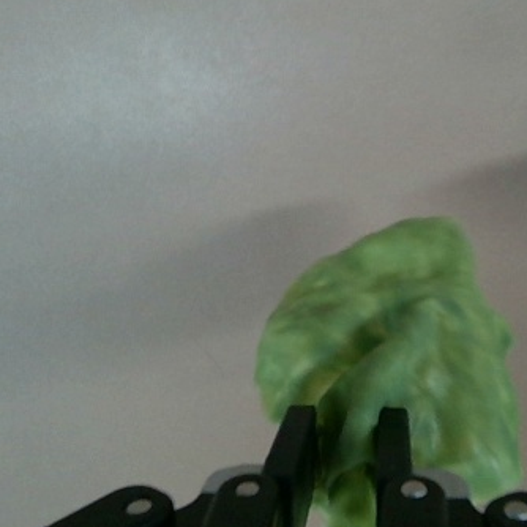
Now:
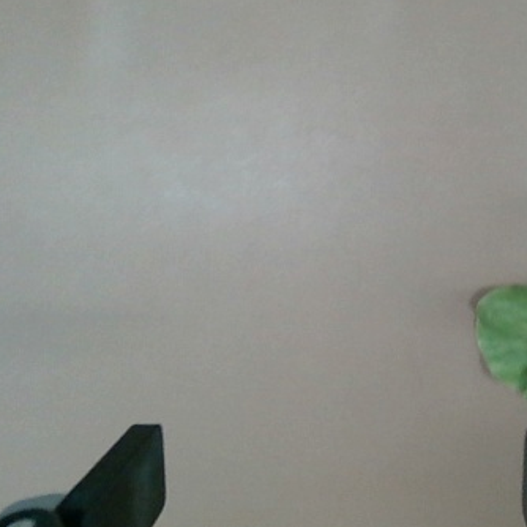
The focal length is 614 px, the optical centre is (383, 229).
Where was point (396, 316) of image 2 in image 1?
[157, 294]
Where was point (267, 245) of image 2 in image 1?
out of view
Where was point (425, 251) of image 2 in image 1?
[169, 197]
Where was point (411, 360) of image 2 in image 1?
[194, 349]
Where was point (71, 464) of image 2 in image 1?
out of view
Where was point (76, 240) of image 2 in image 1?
out of view
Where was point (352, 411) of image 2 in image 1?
[138, 425]
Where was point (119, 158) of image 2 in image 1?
out of view
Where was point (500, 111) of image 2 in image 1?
out of view
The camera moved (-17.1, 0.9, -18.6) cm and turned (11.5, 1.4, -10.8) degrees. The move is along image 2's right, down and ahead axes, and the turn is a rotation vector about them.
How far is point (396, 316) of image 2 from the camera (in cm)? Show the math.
Same point in image 1: (157, 294)
Lens distortion: small
Corrected for the turn = (157, 294) rotated by (-11.5, -1.4, 10.8) degrees = (111, 376)
Parallax in x = 111 - 396 = -285 px
Pixels from centre = 111 - 383 = -272 px
Depth = (focal length * move right - pixels from centre * move ahead) / parallax = (614 * (-17.1) - (-272) * (-18.6)) / (-285) = (-10499.4 - 5059.2) / (-285) = -15558.6 / (-285) = 54.6 cm
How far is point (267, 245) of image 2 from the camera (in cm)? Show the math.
Same point in image 1: out of view, so can't triangulate
Depth by eye ~ 54.4 cm
